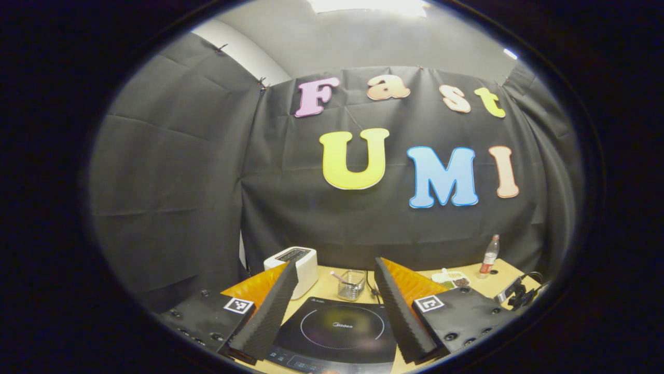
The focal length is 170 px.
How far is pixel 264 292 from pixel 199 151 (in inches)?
35.52

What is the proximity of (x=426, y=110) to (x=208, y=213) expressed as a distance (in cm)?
129.5

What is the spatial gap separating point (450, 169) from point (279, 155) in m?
0.90

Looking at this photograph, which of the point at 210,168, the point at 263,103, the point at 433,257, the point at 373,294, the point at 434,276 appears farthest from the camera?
the point at 263,103

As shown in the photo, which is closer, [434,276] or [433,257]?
[434,276]

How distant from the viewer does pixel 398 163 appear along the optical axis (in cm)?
71.5

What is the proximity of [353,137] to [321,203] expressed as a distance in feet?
1.32

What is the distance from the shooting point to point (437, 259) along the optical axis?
589mm

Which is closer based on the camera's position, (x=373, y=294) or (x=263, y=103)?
(x=373, y=294)

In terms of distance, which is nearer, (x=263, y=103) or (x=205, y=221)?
(x=205, y=221)

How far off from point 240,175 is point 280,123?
0.44 m

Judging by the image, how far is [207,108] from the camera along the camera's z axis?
663 millimetres

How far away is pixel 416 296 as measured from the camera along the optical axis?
73 mm

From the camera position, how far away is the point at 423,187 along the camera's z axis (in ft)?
2.21

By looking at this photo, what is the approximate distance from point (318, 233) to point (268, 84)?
1609mm

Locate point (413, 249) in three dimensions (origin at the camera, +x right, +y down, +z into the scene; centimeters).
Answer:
(36.6, 30.3, 64.1)

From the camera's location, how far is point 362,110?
81.3cm

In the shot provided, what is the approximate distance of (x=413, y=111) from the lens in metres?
0.72

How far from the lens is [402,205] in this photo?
688mm

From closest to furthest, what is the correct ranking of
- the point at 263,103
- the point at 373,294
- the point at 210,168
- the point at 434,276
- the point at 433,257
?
the point at 373,294, the point at 434,276, the point at 433,257, the point at 210,168, the point at 263,103

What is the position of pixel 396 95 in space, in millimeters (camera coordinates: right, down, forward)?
(373, -619, 769)

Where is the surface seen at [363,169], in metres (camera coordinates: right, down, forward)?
(0.147, -0.109, 0.757)

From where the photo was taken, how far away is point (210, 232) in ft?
2.09
